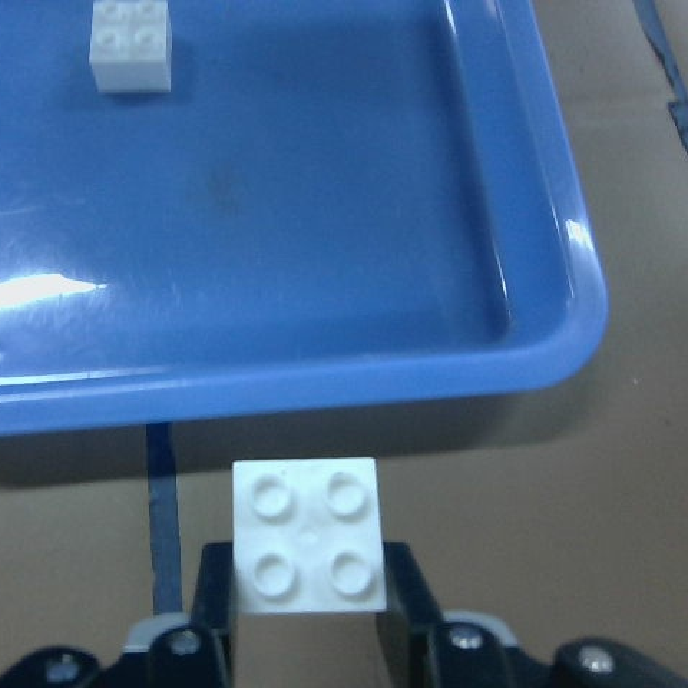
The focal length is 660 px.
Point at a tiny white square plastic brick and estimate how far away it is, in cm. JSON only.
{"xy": [131, 32], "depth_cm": 28.3}
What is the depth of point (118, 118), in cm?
29.3
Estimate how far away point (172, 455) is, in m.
0.25
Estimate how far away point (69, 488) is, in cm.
24.2
